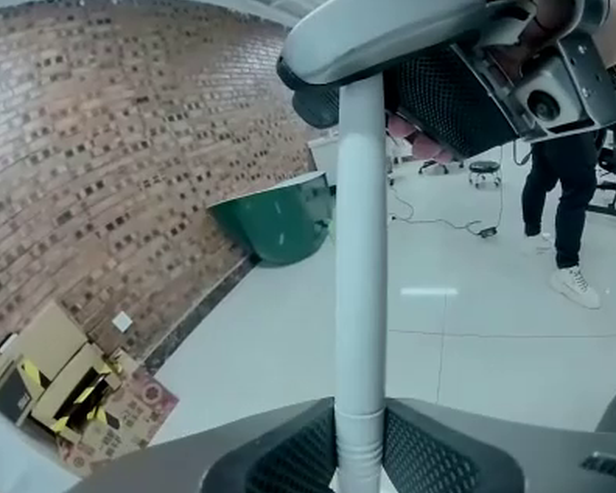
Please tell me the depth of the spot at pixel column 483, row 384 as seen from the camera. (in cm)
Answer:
~57.8 cm
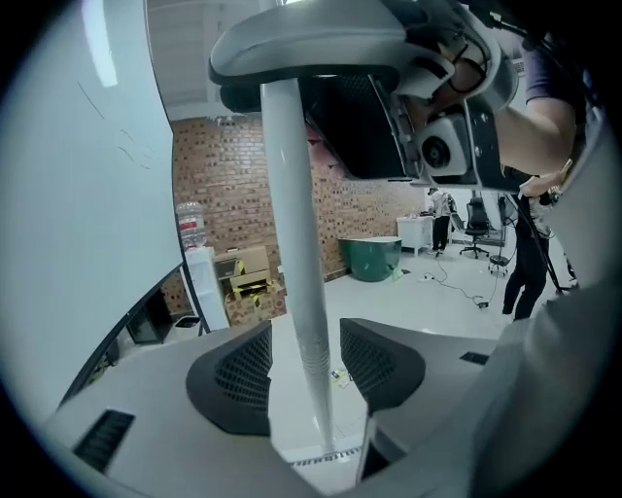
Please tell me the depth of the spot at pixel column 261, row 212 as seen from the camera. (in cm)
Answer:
~171.5 cm
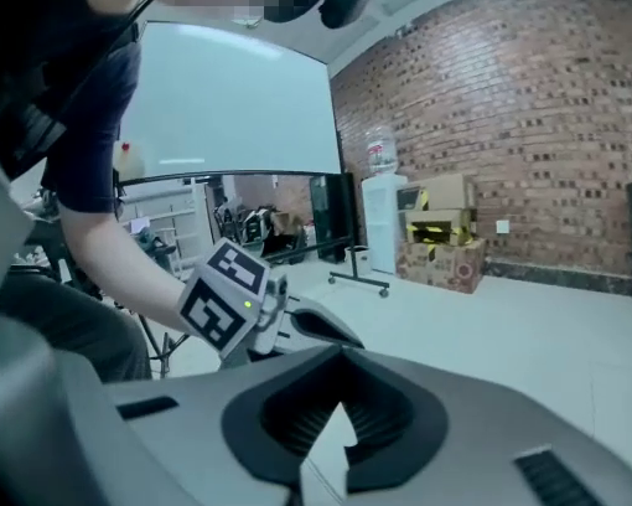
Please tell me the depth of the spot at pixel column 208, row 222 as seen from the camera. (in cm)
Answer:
~352.0 cm
